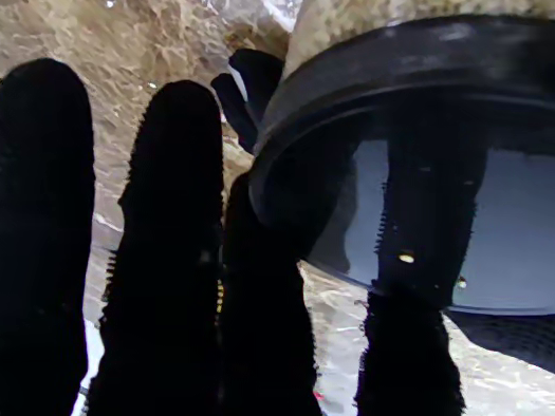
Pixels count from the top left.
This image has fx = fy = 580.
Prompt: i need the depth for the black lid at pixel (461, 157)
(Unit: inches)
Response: Approximately 4 inches

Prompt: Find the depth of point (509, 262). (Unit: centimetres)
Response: Approximately 12 centimetres

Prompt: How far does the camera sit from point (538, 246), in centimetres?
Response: Approximately 11 centimetres

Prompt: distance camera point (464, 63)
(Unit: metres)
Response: Approximately 0.09 metres

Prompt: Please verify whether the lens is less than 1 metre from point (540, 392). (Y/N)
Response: Y

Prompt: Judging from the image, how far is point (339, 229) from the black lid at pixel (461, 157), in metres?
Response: Approximately 0.03 metres

